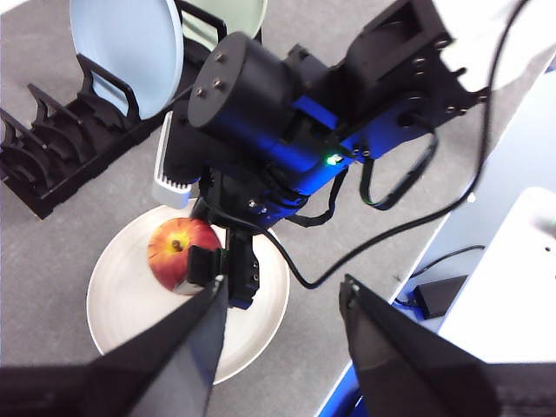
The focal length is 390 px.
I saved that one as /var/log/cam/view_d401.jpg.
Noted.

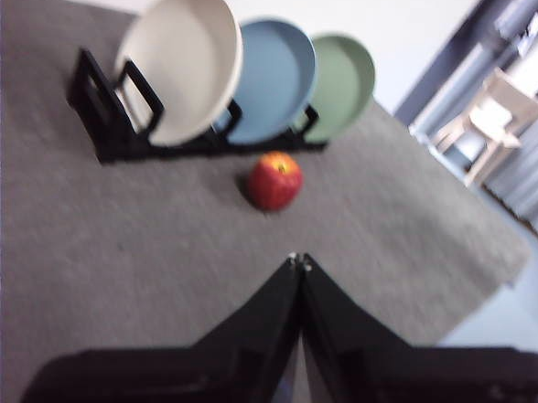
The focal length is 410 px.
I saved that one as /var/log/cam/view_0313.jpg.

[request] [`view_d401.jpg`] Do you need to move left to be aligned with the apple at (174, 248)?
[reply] yes
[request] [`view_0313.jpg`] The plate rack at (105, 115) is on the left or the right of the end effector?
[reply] left
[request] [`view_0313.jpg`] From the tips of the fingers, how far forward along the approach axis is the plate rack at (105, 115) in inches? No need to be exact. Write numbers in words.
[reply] fourteen inches
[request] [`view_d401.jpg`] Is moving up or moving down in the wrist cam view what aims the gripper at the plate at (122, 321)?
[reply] down
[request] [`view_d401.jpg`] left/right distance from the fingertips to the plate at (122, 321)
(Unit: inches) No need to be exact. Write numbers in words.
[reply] left: six inches
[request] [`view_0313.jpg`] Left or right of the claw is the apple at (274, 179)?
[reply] left
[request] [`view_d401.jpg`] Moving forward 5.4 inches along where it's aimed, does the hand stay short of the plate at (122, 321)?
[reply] yes
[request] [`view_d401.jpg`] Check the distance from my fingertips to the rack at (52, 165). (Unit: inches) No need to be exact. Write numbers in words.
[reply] seventeen inches
